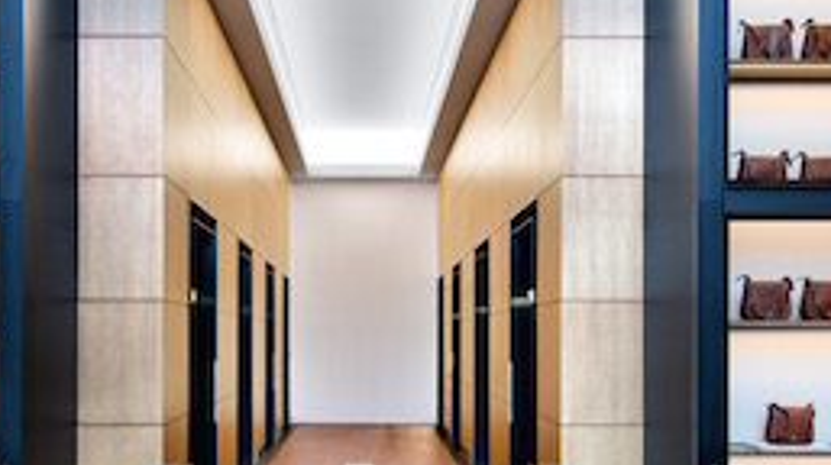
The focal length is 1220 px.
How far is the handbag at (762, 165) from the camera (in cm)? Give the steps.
Edges: (734, 164), (791, 164)
True span ≈ 31.3 cm
Span in pixels = 791 − 734 = 57 px
Depth = focal length × true span ÷ span in pixels = 1220 × 31.3 ÷ 57 = 669.9 cm
